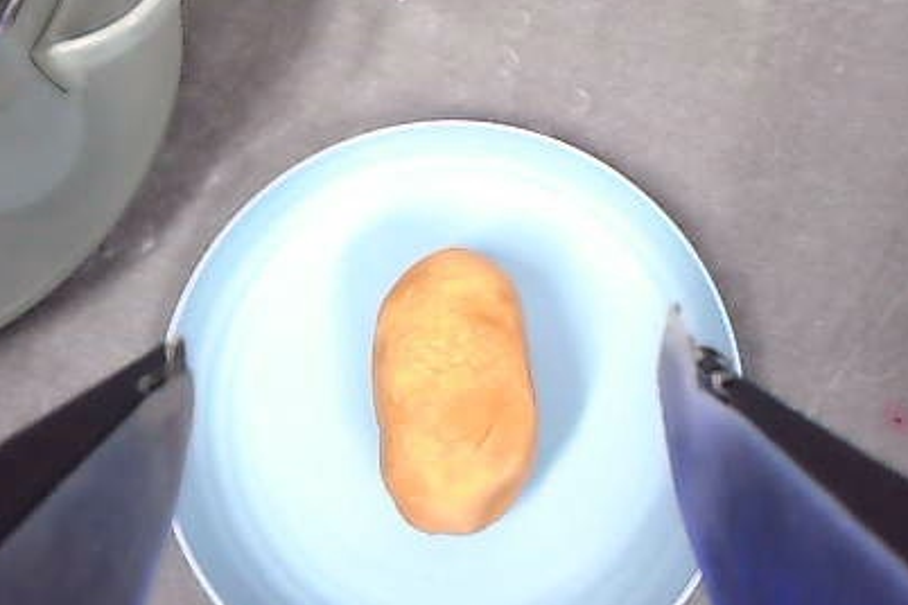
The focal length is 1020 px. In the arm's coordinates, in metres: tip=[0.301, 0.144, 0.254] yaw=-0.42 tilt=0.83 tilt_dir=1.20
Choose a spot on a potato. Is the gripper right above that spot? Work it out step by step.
Potato: pixel (457, 391)
Spot straight below the gripper: (461, 542)
Gap right in the image ≈ 0.000 m
Gap up in the image ≈ 0.040 m
Image right, in the arm's axes = (cos(yaw), sin(yaw)) = (cos(-0.42), sin(-0.42)) = (0.913, -0.408)
Image up, in the arm's axes = (-sin(yaw), cos(yaw)) = (0.408, 0.913)
Move = gap right · image right + gap up · image up = 0.000 · (0.913, -0.408) + 0.040 · (0.408, 0.913) = (0.016, 0.037) m
Target = tip + move = (0.301, 0.144) + (0.016, 0.037) = (0.317, 0.181) m
Length of the move = √(0.016² + 0.037²) = 0.040 m
Lined up (within 0.02 m)? 0.040 ≥ 0.02, so no
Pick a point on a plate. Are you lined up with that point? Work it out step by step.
Plate: pixel (278, 375)
Spot straight below the gripper: (461, 542)
Gap right in the image ≈ -0.066 m
Gap up in the image ≈ 0.059 m
Image right, in the arm's axes = (cos(yaw), sin(yaw)) = (cos(-0.42), sin(-0.42)) = (0.913, -0.408)
Image up, in the arm's axes = (-sin(yaw), cos(yaw)) = (0.408, 0.913)
Move = gap right · image right + gap up · image up = -0.066 · (0.913, -0.408) + 0.059 · (0.408, 0.913) = (-0.036, 0.081) m
Target = tip + move = (0.301, 0.144) + (-0.036, 0.081) = (0.265, 0.225) m
Length of the move = √((-0.036)² + 0.081²) = 0.089 m
Lined up (within 0.02 m)? 0.089 ≥ 0.02, so no
